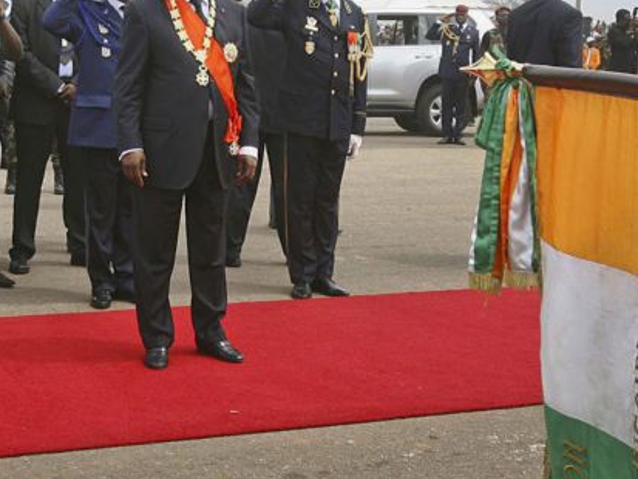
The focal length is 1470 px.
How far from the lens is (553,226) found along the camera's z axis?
3440 mm

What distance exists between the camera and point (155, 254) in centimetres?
649

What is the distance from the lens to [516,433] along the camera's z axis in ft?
18.1

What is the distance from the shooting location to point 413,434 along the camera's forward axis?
5.49m

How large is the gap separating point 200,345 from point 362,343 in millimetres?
822

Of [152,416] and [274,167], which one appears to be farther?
[274,167]

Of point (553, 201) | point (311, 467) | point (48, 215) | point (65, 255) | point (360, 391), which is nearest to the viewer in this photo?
point (553, 201)

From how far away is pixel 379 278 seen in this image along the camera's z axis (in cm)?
900

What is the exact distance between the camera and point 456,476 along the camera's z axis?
4.97 metres

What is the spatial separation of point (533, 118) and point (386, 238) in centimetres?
729

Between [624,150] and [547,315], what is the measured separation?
52cm

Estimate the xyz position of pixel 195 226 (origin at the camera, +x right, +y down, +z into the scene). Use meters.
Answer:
(-0.55, -0.06, 6.54)

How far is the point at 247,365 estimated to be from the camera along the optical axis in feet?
21.4

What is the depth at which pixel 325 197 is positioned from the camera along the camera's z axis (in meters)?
8.37

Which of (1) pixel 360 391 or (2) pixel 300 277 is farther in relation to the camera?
(2) pixel 300 277

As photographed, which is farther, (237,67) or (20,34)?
(20,34)

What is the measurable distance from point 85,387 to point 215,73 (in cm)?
148

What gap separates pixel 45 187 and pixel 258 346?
7.46 meters

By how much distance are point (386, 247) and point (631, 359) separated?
7.20 metres

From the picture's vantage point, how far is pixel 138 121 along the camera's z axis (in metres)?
6.33

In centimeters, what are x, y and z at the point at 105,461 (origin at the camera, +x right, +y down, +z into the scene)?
(-74, 77, 508)

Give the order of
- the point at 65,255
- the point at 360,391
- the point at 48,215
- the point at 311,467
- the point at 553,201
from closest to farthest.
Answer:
1. the point at 553,201
2. the point at 311,467
3. the point at 360,391
4. the point at 65,255
5. the point at 48,215

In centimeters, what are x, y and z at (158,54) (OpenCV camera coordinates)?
(-70, -80, 635)
